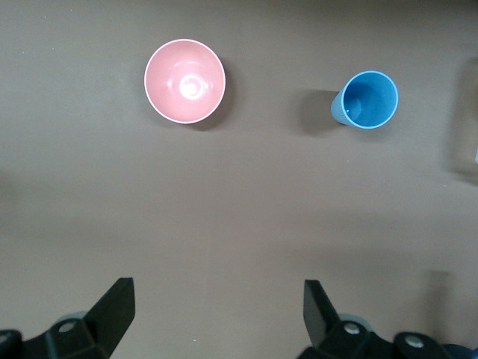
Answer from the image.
the blue cup located at [366, 104] distance from lens: 50.1cm
d(the pink bowl located at [184, 78], the blue cup located at [366, 104]): 32.3cm
the pink bowl_width: 13.5cm
